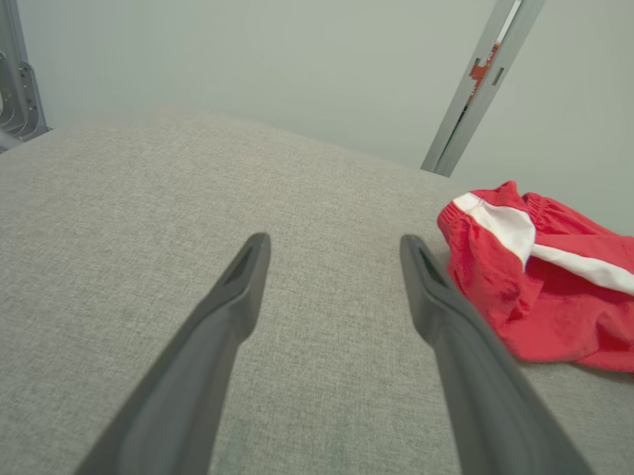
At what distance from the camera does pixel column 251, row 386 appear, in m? 0.171 metres, roughly.
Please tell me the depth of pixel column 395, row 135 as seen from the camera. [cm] Maybe 71.3 centimetres.
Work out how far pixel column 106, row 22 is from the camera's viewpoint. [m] Roughly 0.657 metres from the viewpoint.
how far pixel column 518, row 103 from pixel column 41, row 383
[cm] The distance is about 80.6 centimetres.
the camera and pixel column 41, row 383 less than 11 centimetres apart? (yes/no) No
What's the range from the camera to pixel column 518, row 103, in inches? Somewhere near 25.0 inches.
